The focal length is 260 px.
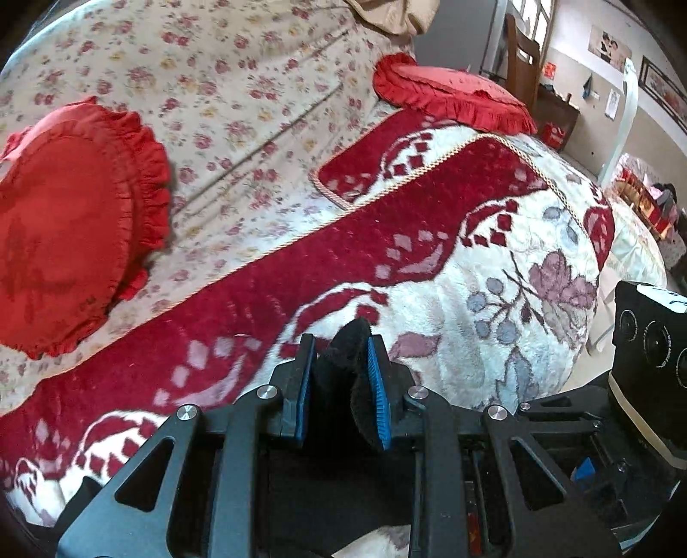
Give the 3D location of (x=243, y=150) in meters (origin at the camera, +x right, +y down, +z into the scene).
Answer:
(-0.160, -0.217, 0.378)

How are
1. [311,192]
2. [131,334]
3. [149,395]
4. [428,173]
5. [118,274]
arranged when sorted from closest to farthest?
[149,395] < [131,334] < [118,274] < [428,173] < [311,192]

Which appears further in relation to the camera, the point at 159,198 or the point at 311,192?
the point at 311,192

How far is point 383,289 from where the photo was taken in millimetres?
276

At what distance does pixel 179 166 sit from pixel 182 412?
39.6 centimetres

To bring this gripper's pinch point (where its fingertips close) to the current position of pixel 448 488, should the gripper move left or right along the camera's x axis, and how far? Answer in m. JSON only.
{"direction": "right", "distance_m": 0.025}

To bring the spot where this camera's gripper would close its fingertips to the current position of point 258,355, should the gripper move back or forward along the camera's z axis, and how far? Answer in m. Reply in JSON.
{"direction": "forward", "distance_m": 0.089}

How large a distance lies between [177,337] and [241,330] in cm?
7.4

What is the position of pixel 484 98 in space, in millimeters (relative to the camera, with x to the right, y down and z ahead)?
(292, -370, 380)

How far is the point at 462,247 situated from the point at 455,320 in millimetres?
109

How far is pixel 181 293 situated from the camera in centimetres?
29.2

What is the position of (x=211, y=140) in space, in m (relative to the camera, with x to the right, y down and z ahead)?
(-0.207, -0.228, 0.347)

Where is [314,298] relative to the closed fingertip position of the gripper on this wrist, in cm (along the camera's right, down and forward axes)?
(-2.5, -1.7, 13.5)

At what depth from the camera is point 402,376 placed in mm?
89

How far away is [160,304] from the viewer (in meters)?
0.28

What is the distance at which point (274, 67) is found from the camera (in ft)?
1.27

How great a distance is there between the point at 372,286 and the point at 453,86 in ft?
1.58

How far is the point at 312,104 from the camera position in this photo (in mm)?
421

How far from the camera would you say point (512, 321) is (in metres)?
0.25

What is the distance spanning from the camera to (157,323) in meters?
0.24

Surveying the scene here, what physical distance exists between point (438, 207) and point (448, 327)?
183 mm

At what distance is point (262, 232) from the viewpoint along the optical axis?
1.247 feet

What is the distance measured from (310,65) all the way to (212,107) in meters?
0.23

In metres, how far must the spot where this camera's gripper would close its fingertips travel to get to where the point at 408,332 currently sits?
0.14

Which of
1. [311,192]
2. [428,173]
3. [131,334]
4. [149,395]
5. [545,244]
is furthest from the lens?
[311,192]

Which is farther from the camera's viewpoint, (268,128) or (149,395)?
(268,128)
